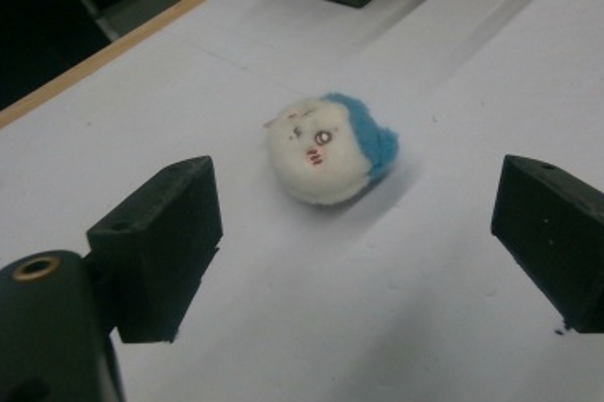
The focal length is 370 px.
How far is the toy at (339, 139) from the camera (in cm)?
17.1
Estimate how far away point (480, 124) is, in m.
0.189
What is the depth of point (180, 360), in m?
0.150
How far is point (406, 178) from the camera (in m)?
0.180
